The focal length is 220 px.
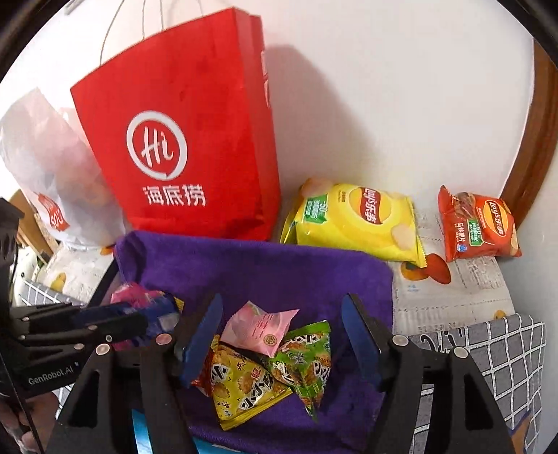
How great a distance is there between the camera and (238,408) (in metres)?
0.131

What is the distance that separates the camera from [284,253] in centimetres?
24.3

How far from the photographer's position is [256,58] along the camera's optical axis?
16.4 centimetres

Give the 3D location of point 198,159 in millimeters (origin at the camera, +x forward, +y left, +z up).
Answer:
(205, 80, 68)

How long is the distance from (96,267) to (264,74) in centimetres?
38.4

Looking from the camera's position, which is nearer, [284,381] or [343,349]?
[284,381]

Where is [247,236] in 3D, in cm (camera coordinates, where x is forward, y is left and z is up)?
(26.7, 3.8, -1.1)

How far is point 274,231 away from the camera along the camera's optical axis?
0.965 ft

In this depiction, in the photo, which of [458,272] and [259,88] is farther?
[458,272]

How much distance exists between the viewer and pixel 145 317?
0.146 metres

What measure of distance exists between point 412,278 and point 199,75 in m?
0.314

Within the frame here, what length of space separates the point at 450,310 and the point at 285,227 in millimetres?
235

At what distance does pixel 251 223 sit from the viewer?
252mm

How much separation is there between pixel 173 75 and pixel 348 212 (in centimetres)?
24.3

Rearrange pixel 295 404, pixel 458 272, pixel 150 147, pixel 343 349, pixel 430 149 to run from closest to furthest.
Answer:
pixel 295 404 < pixel 343 349 < pixel 150 147 < pixel 458 272 < pixel 430 149

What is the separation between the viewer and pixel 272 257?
24.6 cm

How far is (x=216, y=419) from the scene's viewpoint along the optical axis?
13.5 centimetres

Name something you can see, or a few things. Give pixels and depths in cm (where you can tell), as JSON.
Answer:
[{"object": "pink peach packet", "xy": [258, 327], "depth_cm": 18.0}, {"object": "red chip bag", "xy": [477, 227]}, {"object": "yellow snack packet", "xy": [242, 390], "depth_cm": 13.3}, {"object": "yellow chip bag", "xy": [354, 220], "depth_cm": 26.1}, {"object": "red paper bag", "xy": [184, 137], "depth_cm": 18.9}, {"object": "purple towel", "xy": [263, 270], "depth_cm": 25.0}]
